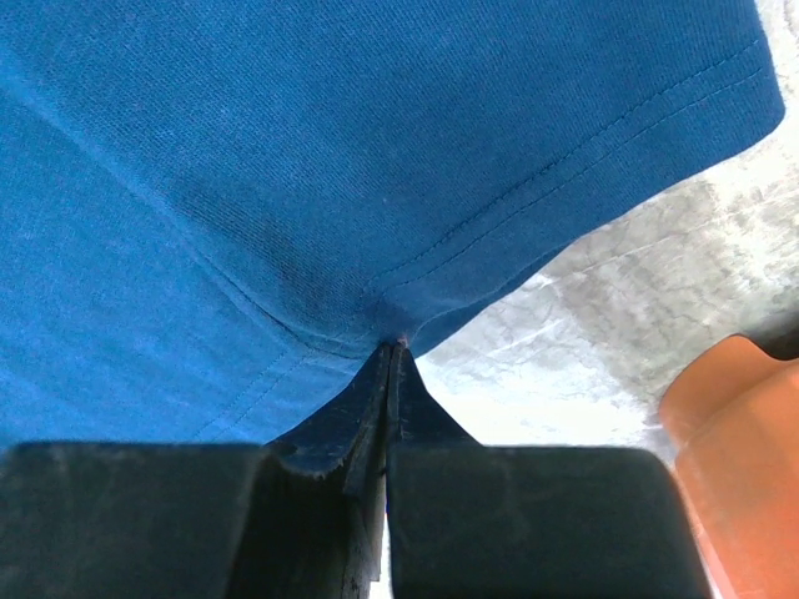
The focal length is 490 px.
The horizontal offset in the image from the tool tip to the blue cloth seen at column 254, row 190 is 29 mm to the left.
